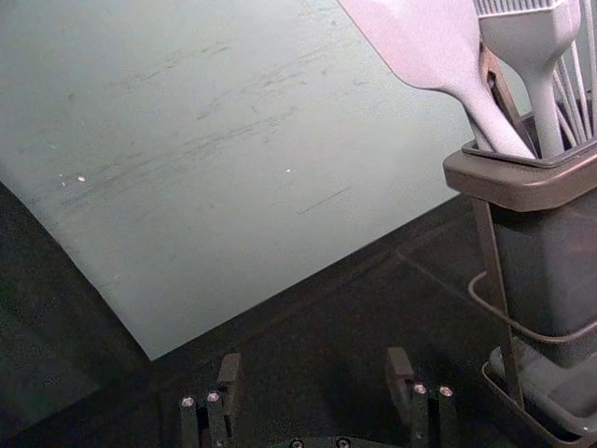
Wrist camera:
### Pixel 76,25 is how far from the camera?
It's roughly 52.3 cm from the lens.

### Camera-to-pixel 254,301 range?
Roughly 75.0 cm from the viewpoint.

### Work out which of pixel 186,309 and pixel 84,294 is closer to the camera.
It's pixel 84,294.

